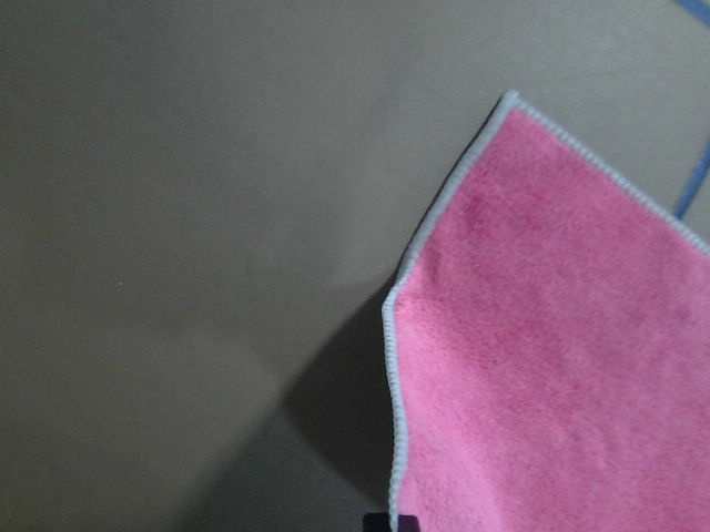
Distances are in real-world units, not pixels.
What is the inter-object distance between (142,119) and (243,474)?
15.9 centimetres

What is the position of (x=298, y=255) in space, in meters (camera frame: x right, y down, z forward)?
(-0.025, -0.006, 0.230)

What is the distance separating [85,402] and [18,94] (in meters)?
0.129

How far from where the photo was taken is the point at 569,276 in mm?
253

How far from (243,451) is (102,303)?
88 mm

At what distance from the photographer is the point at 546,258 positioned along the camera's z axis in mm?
250

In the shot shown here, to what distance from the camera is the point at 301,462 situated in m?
0.231

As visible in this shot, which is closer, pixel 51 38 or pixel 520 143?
pixel 51 38

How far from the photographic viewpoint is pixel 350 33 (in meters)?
0.232

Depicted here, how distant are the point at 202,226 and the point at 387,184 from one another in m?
0.084

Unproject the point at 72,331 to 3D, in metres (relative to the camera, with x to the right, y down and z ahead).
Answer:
(-0.117, 0.026, 0.213)

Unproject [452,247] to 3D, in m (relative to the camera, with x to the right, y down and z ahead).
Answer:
(0.045, -0.010, 0.240)

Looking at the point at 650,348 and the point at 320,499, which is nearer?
the point at 320,499

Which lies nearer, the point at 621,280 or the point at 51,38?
the point at 51,38

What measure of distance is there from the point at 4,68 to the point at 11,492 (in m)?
0.173

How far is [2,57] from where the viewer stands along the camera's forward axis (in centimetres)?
20.5

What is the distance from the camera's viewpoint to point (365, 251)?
235 millimetres

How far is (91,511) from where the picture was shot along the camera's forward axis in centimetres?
21.6

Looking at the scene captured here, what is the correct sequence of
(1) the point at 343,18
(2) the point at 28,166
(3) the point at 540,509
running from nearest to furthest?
1. (2) the point at 28,166
2. (1) the point at 343,18
3. (3) the point at 540,509

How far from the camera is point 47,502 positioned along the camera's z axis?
213mm

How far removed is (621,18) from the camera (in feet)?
0.845

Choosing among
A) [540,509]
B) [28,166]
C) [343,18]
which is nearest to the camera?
[28,166]

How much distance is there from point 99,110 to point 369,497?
206mm
